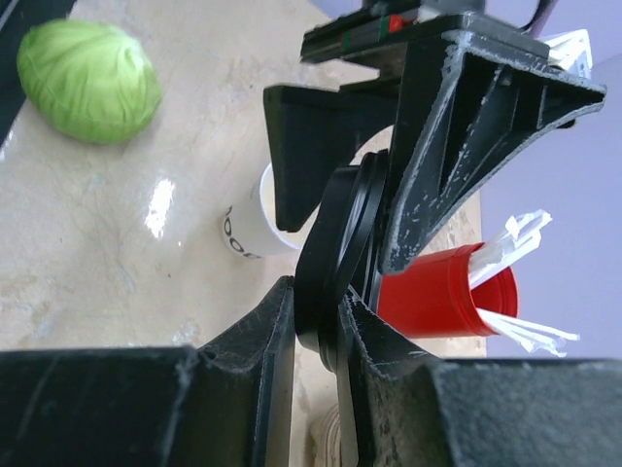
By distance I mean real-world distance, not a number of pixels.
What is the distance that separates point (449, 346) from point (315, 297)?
538 millimetres

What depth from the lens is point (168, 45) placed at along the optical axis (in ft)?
1.374

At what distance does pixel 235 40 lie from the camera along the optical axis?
0.478m

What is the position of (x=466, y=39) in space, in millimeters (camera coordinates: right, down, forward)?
(43, -58, 110)

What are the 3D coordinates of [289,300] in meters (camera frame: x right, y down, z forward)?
(-0.009, 0.018, 0.116)

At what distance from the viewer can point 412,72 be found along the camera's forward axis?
0.407 feet

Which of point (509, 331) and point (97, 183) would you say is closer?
point (97, 183)

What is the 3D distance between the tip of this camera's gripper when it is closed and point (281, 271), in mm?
294

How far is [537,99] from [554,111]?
0.013 metres

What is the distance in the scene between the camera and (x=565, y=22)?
0.602 m

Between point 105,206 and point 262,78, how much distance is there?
261mm

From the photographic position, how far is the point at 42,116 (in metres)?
0.328

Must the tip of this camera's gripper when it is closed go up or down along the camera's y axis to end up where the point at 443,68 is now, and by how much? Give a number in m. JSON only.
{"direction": "up", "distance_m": 0.069}

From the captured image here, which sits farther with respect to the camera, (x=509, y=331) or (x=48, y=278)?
(x=509, y=331)

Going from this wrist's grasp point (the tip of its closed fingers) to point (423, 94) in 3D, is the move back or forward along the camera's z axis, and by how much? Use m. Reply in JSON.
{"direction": "back", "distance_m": 0.028}

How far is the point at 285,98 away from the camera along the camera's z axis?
0.197 metres

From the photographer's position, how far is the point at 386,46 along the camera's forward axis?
0.442ft

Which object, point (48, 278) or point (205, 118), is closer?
point (48, 278)

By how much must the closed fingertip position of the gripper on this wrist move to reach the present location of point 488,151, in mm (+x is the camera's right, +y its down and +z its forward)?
(68, -53, 1)

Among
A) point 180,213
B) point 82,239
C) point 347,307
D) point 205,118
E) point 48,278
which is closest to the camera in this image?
point 347,307

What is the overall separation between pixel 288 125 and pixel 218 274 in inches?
9.18

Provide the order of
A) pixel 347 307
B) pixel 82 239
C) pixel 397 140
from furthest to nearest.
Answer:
pixel 82 239 > pixel 397 140 > pixel 347 307

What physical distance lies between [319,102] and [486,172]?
9.9 centimetres

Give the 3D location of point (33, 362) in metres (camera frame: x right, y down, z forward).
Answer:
(-0.025, 0.011, 0.033)

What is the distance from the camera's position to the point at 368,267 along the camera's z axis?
0.441 ft

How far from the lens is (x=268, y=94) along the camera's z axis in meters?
0.207

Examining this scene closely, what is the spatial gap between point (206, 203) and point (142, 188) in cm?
6.4
